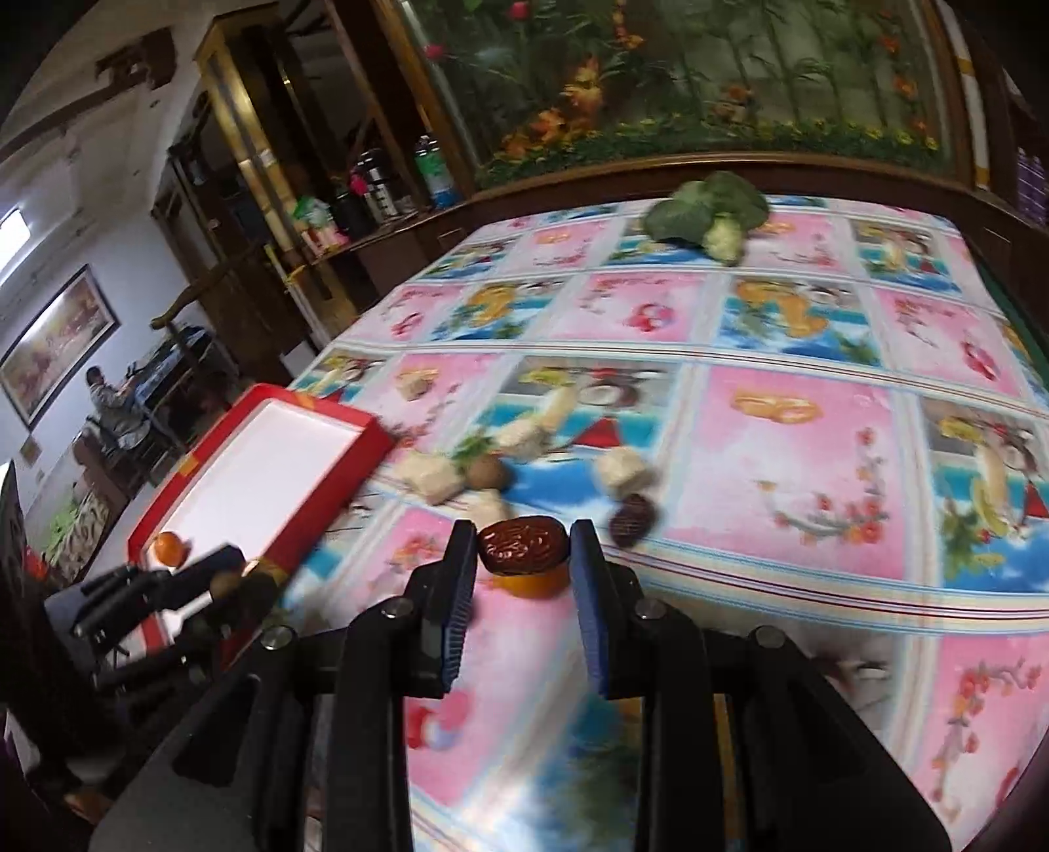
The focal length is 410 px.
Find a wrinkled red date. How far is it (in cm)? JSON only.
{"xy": [523, 546], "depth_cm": 11.6}
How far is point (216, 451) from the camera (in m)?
0.370
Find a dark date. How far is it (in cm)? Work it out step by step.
Location: (631, 518)
Edges: (616, 547), (647, 498)
Span in the image = sqrt((647 - 616)^2 + (547 - 498)^2) = 58 px
True span: about 2.6 cm
Depth = focal length * true span / span in the image = 410 * 2.6 / 58 = 18.4 cm
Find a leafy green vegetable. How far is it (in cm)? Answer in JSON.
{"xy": [704, 216], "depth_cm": 31.9}
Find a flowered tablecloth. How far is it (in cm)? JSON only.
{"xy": [787, 459], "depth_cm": 17.0}
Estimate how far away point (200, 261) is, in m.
3.172
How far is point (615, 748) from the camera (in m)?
0.110
